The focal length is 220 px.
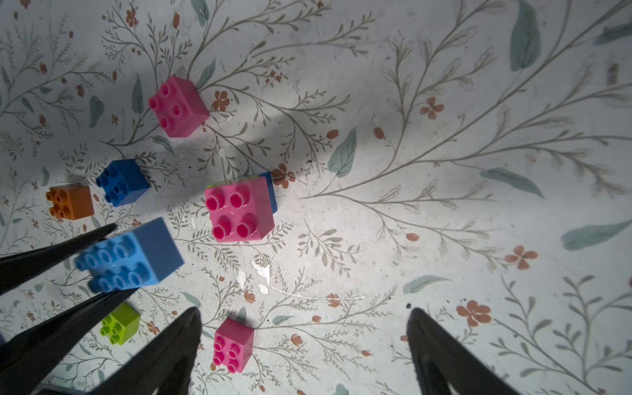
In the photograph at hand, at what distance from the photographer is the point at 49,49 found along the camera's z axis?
22.4cm

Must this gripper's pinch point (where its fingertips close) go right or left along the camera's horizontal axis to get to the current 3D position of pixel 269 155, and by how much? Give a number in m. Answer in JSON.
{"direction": "left", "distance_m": 0.030}

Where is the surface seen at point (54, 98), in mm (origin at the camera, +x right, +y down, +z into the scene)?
(-271, -95, 237)

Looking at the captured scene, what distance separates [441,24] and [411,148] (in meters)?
0.07

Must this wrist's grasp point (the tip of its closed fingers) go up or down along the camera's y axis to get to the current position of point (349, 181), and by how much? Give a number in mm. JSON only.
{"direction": "up", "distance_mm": 59}

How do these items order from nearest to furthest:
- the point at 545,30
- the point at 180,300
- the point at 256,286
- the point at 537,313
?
the point at 545,30
the point at 537,313
the point at 256,286
the point at 180,300

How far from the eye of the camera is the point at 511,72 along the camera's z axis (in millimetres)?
122

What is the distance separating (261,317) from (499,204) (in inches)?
8.17

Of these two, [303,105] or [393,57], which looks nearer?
[393,57]

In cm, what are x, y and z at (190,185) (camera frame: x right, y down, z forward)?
(-10.8, -0.7, 20.6)

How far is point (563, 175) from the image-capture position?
0.408 ft

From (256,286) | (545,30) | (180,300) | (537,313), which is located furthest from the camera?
(180,300)

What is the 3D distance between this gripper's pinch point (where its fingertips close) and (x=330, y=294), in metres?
0.10

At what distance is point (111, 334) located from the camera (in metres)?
0.26

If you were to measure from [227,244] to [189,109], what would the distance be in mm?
112

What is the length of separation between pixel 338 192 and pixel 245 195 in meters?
0.07

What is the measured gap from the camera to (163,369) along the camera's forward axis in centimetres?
7.1

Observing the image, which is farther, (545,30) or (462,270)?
(462,270)

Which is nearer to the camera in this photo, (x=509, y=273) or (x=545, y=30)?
(x=545, y=30)

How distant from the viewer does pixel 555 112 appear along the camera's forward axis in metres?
0.12

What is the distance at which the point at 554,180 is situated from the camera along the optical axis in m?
0.13

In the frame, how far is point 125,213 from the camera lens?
9.47 inches

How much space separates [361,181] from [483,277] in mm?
100

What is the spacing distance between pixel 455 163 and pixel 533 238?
0.06 metres

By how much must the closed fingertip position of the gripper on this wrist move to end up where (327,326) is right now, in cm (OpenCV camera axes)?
(1.7, 5.8, 9.7)

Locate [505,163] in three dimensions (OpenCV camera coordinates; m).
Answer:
(0.118, -0.016, 0.131)

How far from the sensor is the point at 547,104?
0.12 m
